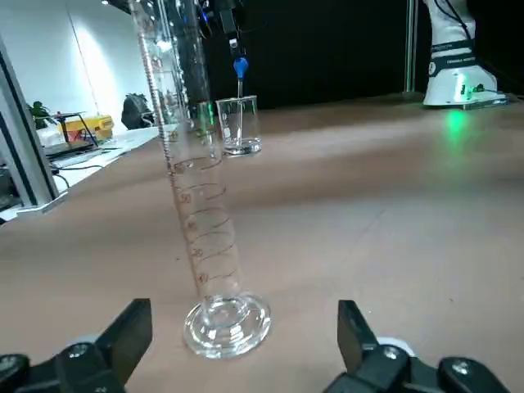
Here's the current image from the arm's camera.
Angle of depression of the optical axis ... 20°
